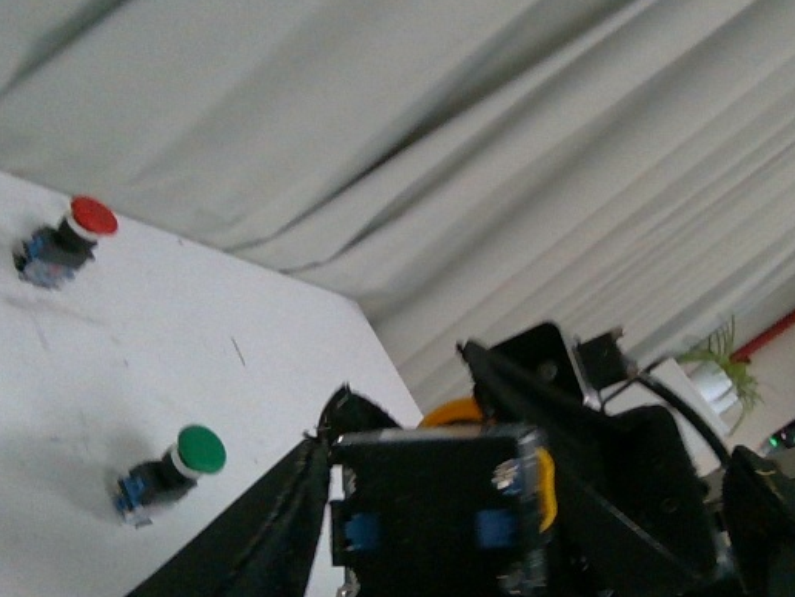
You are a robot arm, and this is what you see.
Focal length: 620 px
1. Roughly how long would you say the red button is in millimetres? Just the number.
84
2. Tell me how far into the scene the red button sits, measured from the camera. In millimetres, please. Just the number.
467
